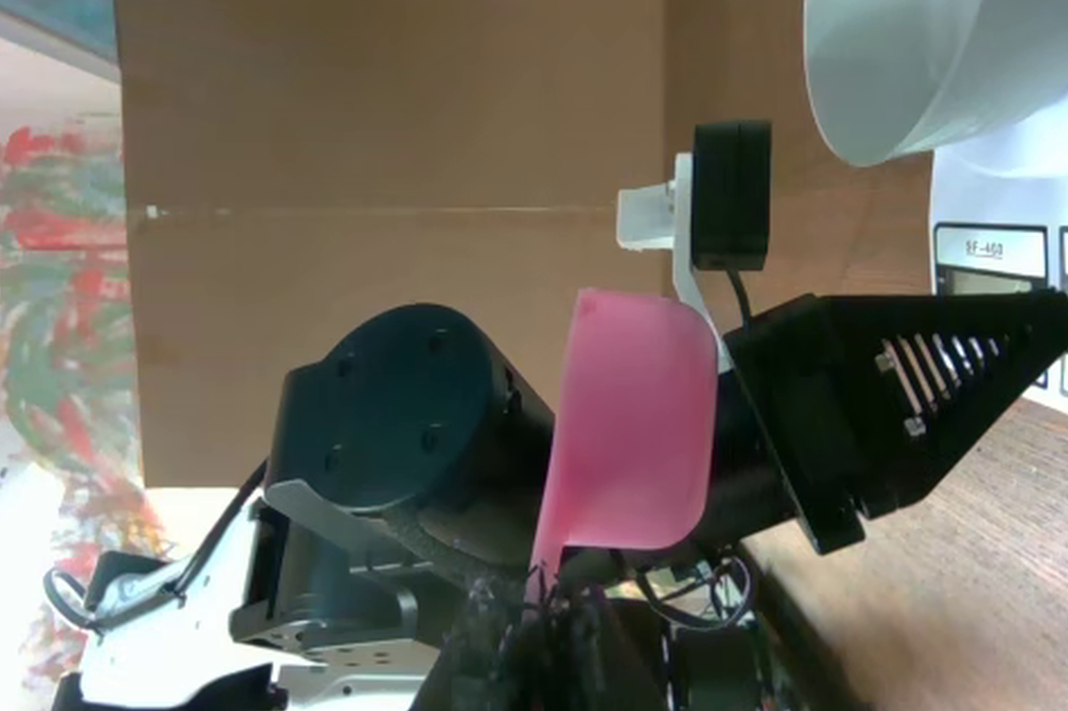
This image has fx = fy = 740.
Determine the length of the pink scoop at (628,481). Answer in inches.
1.5 inches
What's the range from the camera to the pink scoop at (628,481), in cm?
10.8 centimetres
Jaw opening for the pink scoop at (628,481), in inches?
0.9 inches
